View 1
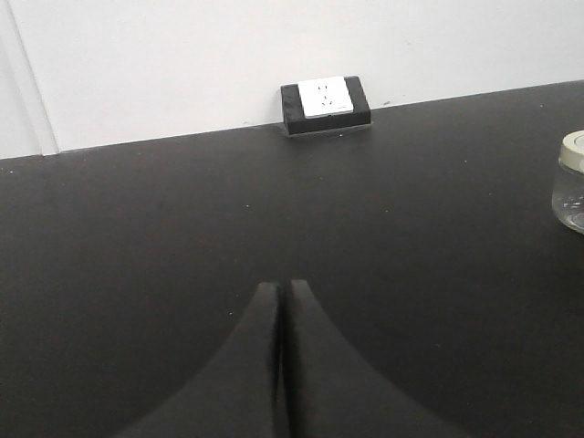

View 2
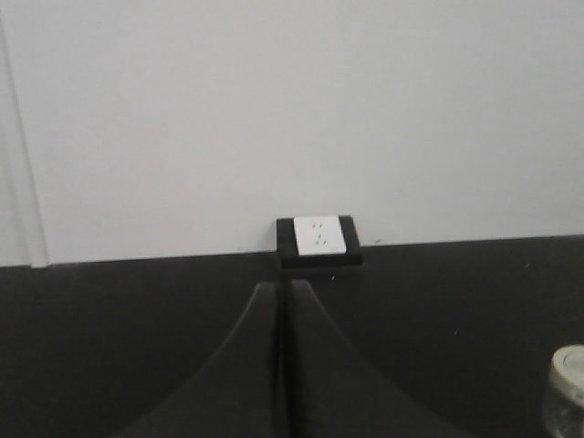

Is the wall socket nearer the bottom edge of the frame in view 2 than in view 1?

Yes.

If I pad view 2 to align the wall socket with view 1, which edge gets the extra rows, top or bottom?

Bottom.

